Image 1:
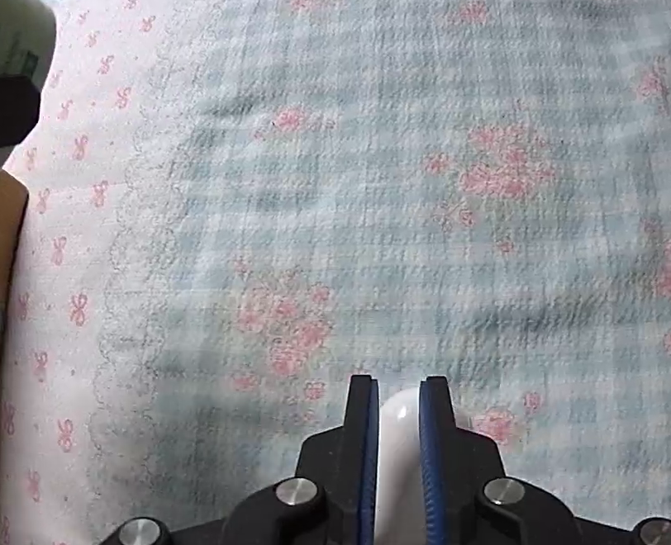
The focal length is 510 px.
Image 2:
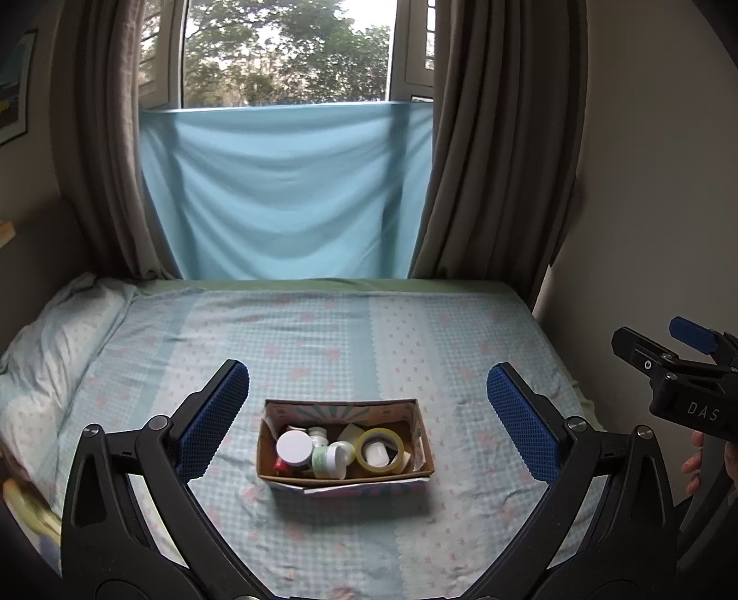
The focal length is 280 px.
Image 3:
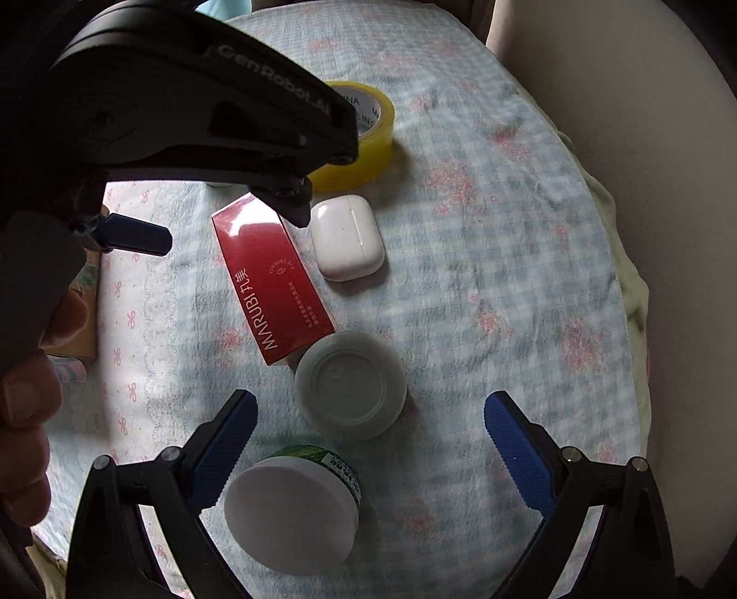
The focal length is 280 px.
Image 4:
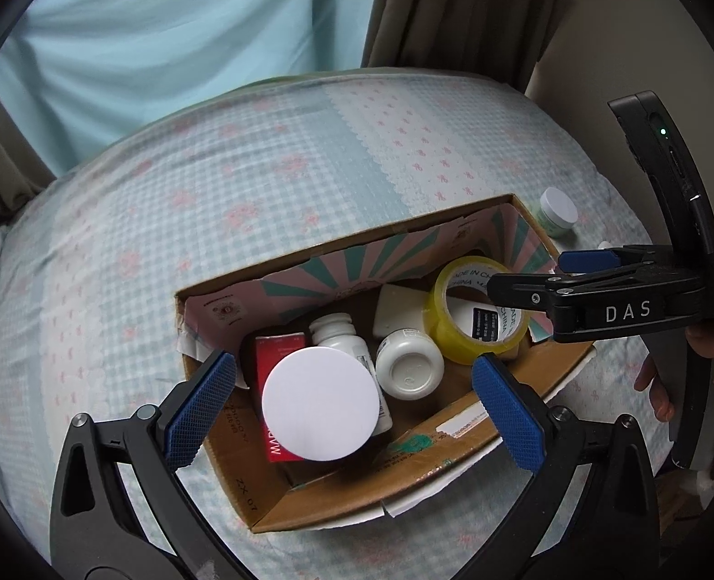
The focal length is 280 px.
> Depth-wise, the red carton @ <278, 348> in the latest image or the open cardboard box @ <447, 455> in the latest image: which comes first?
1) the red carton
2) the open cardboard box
2) the open cardboard box
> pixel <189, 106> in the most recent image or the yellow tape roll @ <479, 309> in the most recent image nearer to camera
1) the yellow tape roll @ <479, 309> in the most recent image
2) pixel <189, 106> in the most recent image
1) the yellow tape roll @ <479, 309> in the most recent image
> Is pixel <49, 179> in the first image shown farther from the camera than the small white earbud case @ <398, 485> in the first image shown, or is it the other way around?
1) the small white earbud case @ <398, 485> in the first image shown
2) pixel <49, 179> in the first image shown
2) pixel <49, 179> in the first image shown
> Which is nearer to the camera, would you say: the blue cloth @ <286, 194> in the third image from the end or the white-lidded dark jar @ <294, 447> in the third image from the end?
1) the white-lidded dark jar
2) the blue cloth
1) the white-lidded dark jar
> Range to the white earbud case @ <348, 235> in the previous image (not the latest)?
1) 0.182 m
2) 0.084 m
1) 0.182 m
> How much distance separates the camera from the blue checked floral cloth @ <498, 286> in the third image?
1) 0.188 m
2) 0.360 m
1) 0.188 m
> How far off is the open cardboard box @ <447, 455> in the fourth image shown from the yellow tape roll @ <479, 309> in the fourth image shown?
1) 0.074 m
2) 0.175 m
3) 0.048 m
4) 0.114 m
2) 0.175 m
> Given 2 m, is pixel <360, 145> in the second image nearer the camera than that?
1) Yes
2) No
1) Yes
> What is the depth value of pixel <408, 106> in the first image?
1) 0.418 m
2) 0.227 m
2) 0.227 m
